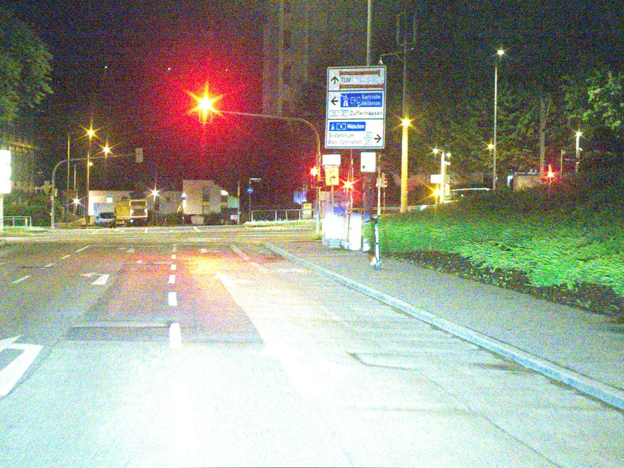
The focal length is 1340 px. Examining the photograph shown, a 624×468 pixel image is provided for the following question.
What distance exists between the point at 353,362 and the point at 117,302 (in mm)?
7365

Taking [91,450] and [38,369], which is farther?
[38,369]

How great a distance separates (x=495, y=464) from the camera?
322 inches

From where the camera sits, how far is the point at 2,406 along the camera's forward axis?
9.80m

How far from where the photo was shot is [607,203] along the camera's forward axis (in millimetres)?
30620

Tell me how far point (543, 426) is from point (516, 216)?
2266cm

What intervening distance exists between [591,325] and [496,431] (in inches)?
315

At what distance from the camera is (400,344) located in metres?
15.2

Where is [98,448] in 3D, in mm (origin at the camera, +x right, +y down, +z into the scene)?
(-1304, 1304, 8150)

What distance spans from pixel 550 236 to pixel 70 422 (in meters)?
17.6

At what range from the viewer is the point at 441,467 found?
26.1ft

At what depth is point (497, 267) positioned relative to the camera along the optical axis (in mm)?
27637

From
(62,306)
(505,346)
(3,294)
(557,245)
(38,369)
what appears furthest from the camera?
(557,245)

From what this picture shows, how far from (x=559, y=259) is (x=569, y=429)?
13.8 m

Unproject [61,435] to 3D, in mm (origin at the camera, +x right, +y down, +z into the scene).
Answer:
(-1627, 1302, 8665)

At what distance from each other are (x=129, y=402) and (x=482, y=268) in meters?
18.5

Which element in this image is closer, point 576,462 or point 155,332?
point 576,462

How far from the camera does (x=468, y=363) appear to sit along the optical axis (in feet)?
44.9

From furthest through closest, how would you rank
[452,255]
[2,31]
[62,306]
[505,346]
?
[2,31], [452,255], [62,306], [505,346]

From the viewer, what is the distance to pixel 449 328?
17811 millimetres

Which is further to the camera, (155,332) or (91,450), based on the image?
(155,332)

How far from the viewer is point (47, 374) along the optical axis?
11.7 meters

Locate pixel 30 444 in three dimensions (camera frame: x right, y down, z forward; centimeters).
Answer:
(-175, 130, 828)
